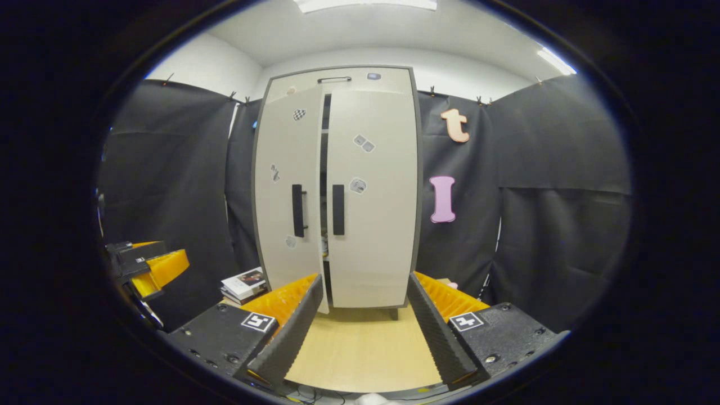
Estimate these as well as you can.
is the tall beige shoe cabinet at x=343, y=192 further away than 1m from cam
nope
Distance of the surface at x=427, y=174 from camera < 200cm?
yep
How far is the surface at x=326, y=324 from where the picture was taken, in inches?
approx. 21.1in
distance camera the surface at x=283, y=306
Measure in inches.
approx. 3.6in
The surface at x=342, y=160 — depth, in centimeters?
approx. 43.9cm
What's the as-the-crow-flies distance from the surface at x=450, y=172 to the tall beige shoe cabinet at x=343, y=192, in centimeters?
approx. 80.9cm
